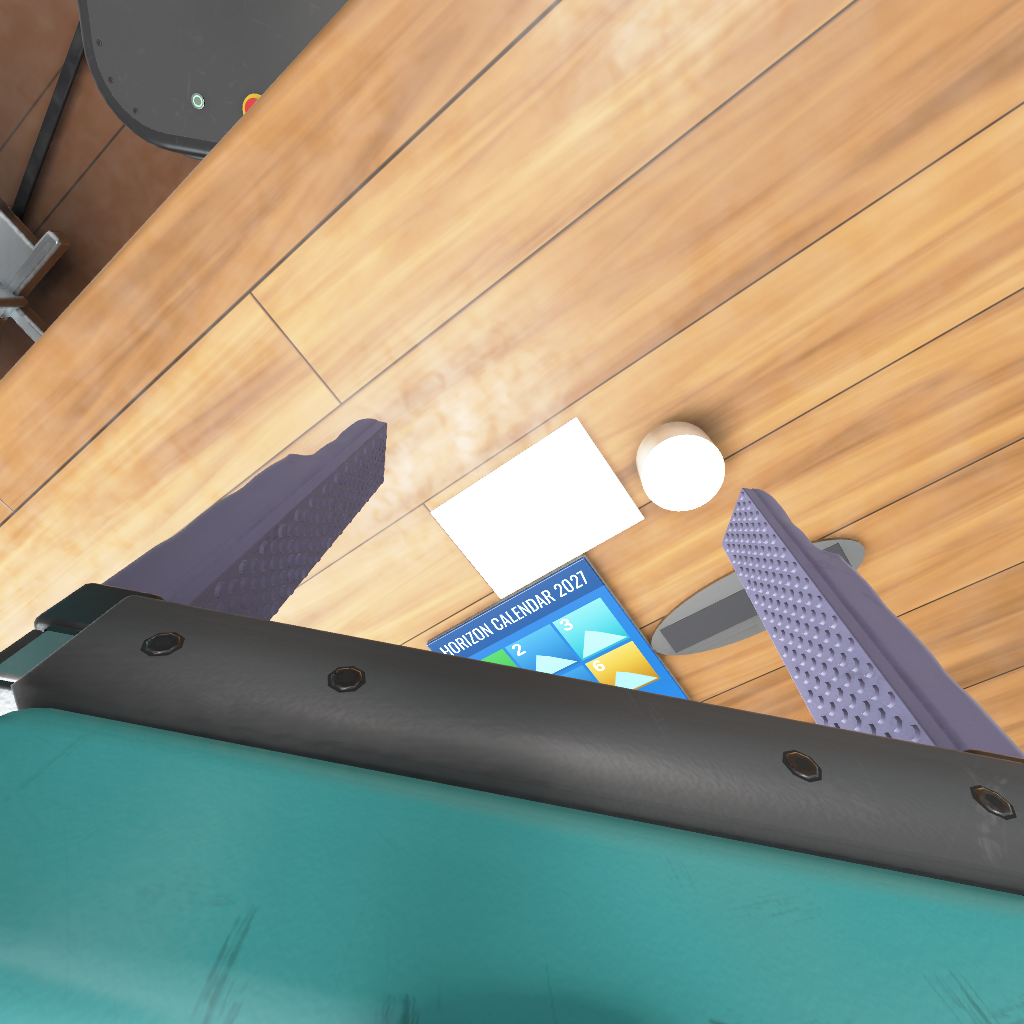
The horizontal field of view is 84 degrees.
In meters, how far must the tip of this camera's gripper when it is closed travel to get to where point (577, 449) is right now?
0.401

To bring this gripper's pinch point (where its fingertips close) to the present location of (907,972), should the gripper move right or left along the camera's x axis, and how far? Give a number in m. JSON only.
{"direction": "right", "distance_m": 0.018}

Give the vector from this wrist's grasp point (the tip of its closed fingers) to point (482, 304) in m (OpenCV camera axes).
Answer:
(-0.046, -0.194, 0.344)

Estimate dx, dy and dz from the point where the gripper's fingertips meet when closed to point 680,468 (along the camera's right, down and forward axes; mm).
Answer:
(148, -32, 342)

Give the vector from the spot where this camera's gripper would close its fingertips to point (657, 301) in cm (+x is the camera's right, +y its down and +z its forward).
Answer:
(12.2, -19.1, 32.9)

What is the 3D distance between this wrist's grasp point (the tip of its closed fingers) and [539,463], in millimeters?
406

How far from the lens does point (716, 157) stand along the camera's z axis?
19.08 inches

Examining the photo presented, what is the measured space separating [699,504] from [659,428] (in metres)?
0.087

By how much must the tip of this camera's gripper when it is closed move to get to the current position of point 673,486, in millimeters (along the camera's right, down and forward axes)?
(143, -15, 350)

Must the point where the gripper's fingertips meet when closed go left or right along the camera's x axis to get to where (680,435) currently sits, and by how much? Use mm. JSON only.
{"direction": "right", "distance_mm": 144}

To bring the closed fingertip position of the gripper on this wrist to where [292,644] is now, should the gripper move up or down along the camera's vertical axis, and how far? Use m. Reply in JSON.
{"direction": "down", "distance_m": 0.028}

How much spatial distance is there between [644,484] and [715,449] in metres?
0.074

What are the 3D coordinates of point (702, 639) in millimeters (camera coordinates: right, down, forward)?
(231, 154, 680)

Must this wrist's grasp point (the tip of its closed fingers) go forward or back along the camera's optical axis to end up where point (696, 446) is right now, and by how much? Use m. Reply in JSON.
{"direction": "forward", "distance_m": 0.331}

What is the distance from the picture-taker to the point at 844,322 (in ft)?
1.734

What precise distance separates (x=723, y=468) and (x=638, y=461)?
8.3cm

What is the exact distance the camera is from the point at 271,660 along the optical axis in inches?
2.85

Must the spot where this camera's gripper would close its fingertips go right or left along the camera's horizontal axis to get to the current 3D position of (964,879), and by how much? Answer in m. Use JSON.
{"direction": "right", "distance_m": 0.033}

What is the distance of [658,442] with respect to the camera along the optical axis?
54.6 centimetres

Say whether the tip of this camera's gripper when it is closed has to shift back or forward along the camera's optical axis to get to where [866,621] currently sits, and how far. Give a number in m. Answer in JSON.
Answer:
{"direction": "back", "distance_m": 0.081}
